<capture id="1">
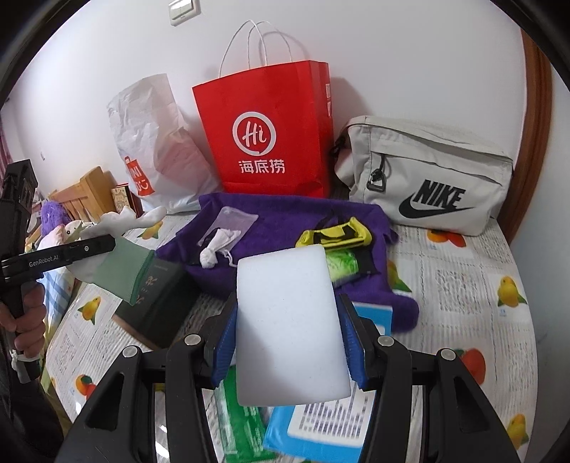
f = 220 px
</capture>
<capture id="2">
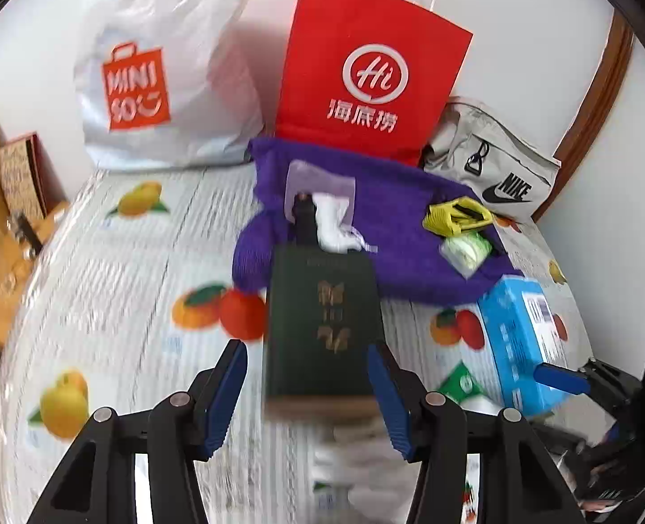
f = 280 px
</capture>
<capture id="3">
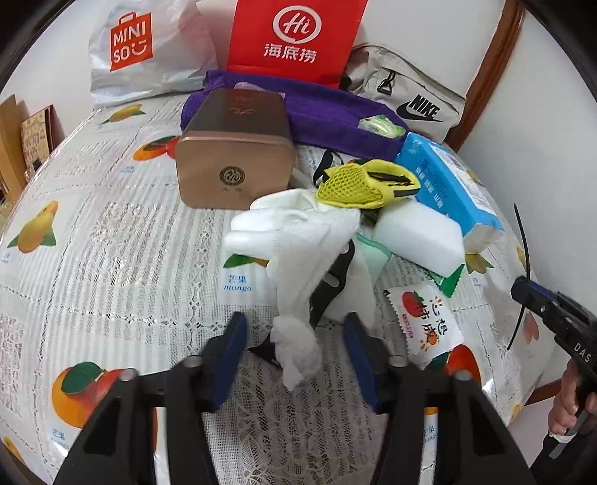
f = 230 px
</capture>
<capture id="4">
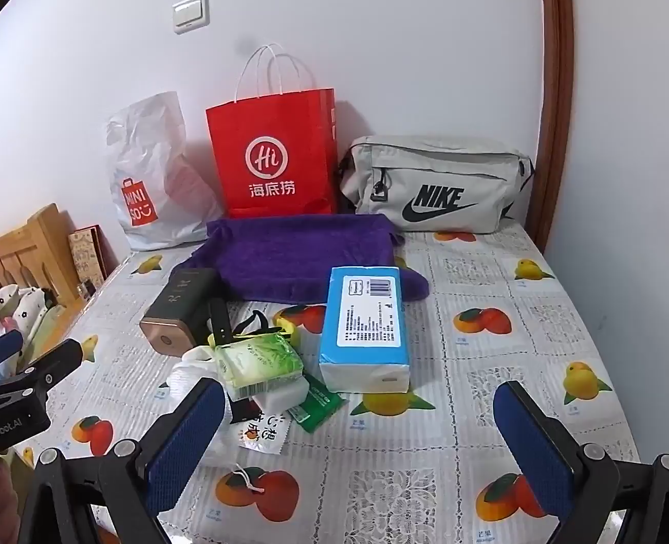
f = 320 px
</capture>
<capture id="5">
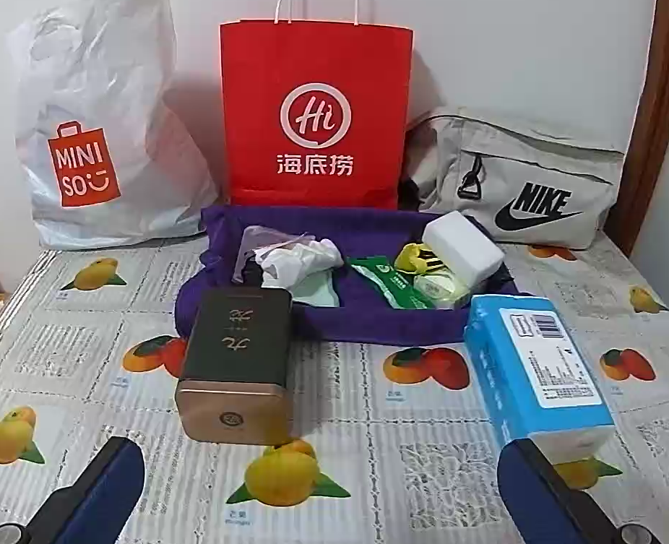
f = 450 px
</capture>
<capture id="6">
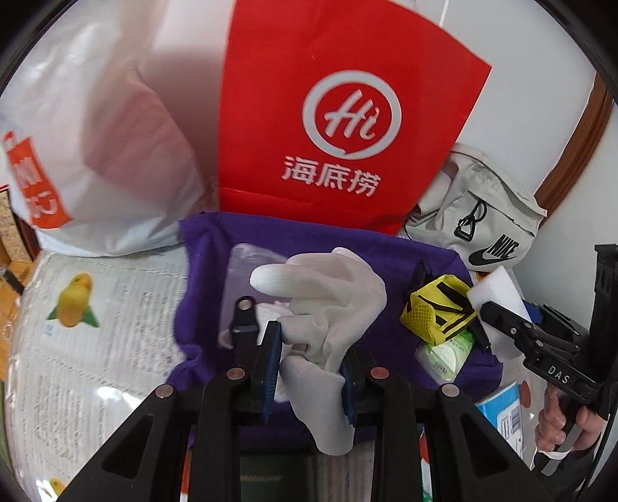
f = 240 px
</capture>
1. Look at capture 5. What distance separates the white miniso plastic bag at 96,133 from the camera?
420 millimeters
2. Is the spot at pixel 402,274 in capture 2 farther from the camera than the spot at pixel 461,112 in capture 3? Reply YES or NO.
NO
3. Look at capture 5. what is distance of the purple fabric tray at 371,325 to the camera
413 millimeters
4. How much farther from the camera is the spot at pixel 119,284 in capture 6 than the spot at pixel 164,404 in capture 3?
128 millimeters
